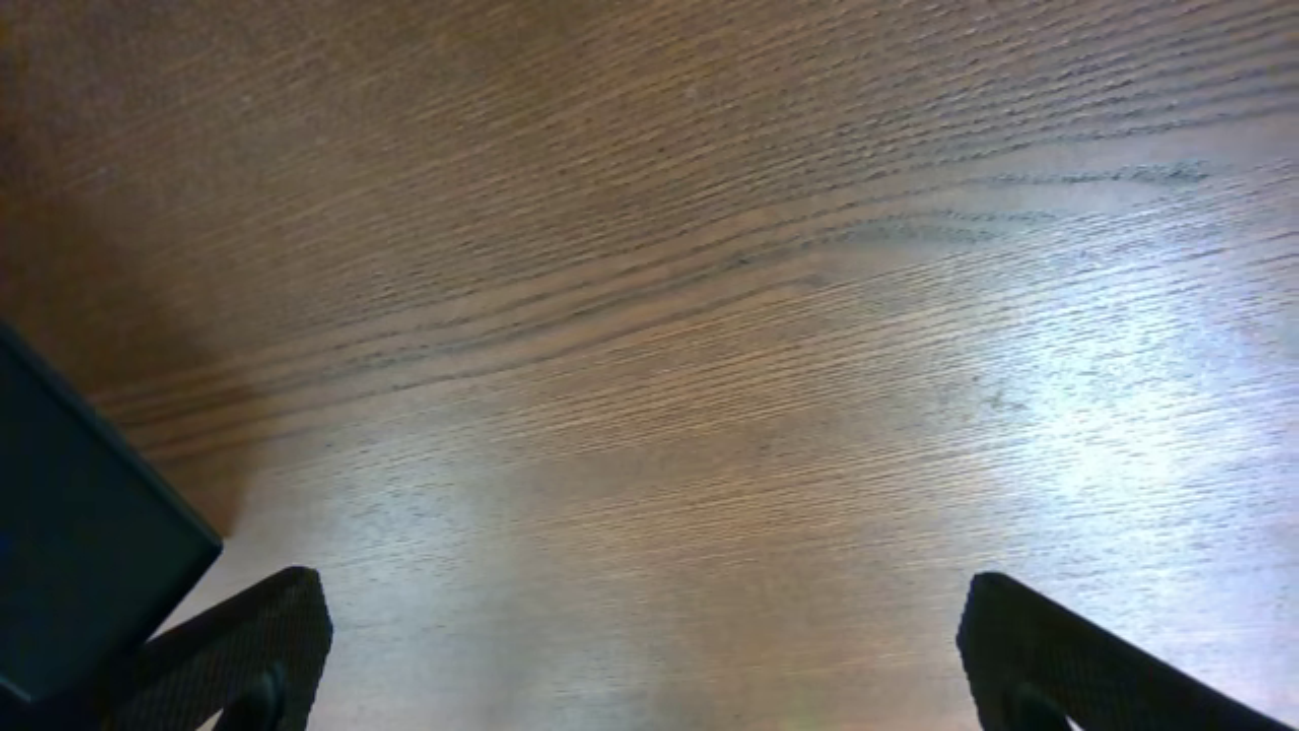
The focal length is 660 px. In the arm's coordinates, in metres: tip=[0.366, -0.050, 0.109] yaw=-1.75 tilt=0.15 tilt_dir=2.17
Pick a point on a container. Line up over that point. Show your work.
Container: at (82, 539)
Spot straight below the gripper: (689, 279)
Gap right in the picture: about -0.220 m
Gap up in the picture: about -0.103 m
Picture right, in the arm's axes = (cos(yaw), sin(yaw)) = (cos(-1.75), sin(-1.75)) = (-0.178, -0.984)
Picture up, in the arm's axes = (-sin(yaw), cos(yaw)) = (0.984, -0.178)
Move = gap right * picture right + gap up * picture up = -0.220 * (-0.178, -0.984) + (-0.103) * (0.984, -0.178) = (-0.062, 0.235) m
Goal = tip + move = (0.366, -0.050) + (-0.062, 0.235) = (0.304, 0.185) m
Length of the move = sqrt((-0.062)^2 + 0.235^2) = 0.243 m
Lined up to begin with (within 0.02 m)? 0.243 >= 0.02, so no
